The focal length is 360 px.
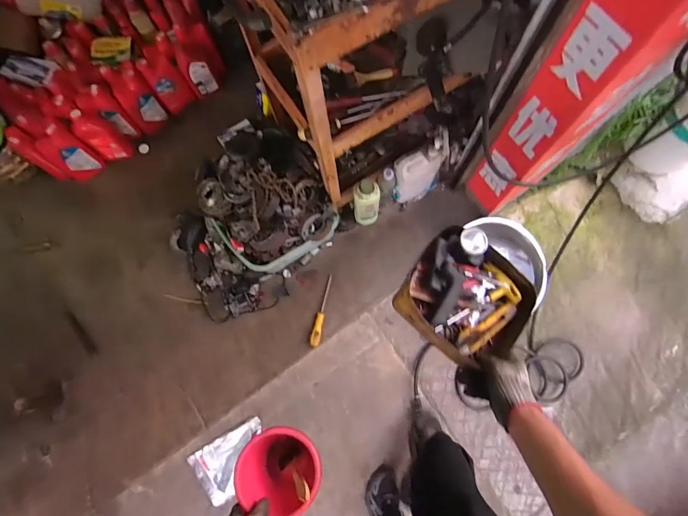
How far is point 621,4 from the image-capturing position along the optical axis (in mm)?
602

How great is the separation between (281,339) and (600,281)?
4.323 ft

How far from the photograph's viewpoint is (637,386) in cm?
144.6

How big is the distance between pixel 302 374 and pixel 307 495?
0.647 metres

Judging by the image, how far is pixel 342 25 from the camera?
2.096 ft

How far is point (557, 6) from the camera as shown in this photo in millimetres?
664

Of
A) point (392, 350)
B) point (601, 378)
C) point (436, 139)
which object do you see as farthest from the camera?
point (601, 378)

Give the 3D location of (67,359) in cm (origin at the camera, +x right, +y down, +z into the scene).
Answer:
(-96.4, 35.7, 131.1)

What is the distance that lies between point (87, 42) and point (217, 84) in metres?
0.450

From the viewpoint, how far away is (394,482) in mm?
1191

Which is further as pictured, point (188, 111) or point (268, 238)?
point (188, 111)

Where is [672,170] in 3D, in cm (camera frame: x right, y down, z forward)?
(158.8, -42.2, 169.4)

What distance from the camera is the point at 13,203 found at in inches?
58.07

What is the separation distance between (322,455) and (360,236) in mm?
786

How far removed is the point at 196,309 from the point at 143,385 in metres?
0.349

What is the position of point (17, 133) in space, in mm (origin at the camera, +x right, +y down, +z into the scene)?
(-1099, -416, 1308)

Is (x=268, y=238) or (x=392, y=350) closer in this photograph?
(x=268, y=238)

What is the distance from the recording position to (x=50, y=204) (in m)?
1.479

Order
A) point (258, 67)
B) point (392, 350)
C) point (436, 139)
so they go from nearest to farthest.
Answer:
point (258, 67)
point (436, 139)
point (392, 350)

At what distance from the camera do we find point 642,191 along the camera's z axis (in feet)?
5.233

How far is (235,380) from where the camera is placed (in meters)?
1.247

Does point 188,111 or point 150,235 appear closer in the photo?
point 150,235

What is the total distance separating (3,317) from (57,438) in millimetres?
484
